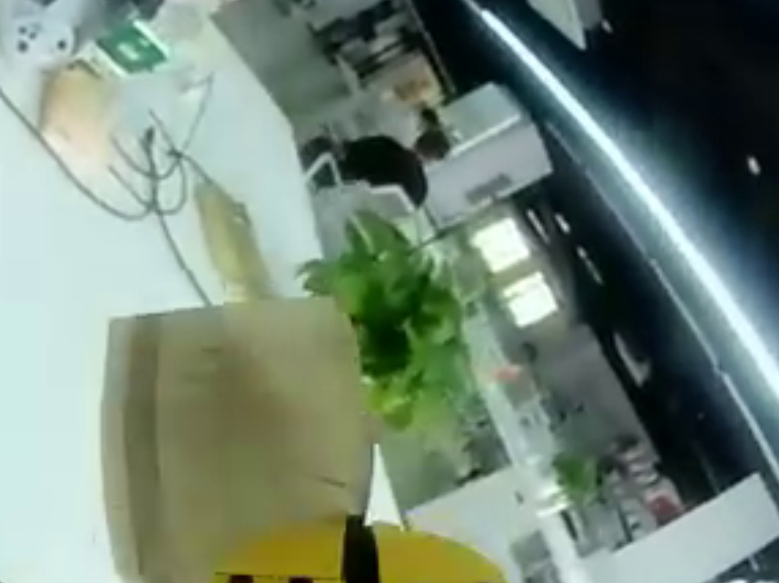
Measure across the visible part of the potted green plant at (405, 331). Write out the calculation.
Actual span ~ 33.3 cm
Edges: (349, 231), (453, 417)
Span in pixels = sqrt((453 - 349)**2 + (417 - 231)**2) = 213 px
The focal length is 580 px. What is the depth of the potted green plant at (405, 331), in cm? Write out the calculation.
Depth = focal length * actual span / span in pixels = 580 * 33.3 / 213 = 90.7 cm
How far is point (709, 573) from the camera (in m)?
3.89
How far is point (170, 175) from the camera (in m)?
0.90
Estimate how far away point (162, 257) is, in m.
0.77
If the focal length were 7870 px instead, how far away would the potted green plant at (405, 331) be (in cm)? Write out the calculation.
Depth = focal length * actual span / span in pixels = 7870 * 33.3 / 213 = 1230.4 cm
